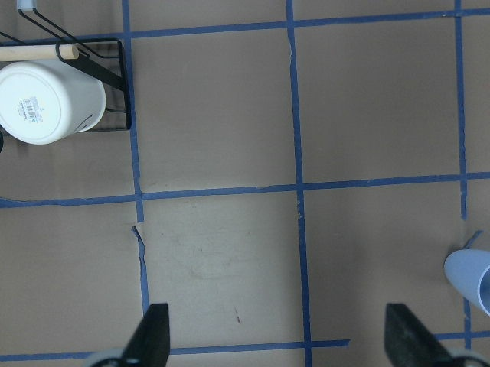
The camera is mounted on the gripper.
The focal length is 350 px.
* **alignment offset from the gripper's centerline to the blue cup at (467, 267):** 27.3 centimeters to the right, then 8.1 centimeters down.
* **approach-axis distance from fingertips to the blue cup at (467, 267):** 29.0 centimeters.
